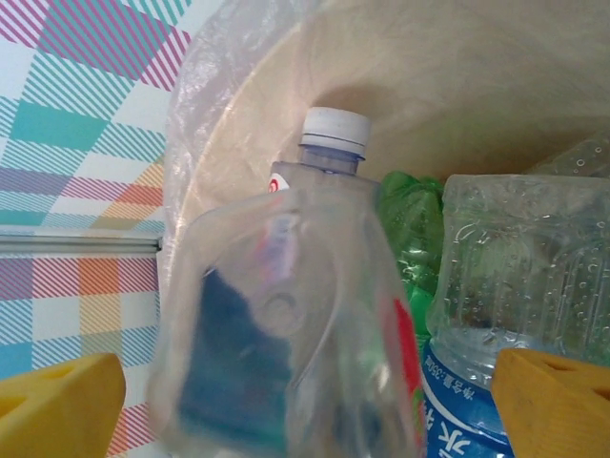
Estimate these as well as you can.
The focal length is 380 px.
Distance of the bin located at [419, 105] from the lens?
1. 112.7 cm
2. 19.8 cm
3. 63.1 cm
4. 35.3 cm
2

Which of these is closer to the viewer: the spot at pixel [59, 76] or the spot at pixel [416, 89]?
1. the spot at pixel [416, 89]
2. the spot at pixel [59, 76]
1

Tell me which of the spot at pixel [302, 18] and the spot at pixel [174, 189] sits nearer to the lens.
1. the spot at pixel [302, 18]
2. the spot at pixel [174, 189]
1

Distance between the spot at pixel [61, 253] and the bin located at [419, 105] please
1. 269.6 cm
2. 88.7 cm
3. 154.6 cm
2

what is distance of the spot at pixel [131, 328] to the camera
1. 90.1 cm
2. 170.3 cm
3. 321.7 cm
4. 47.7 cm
1

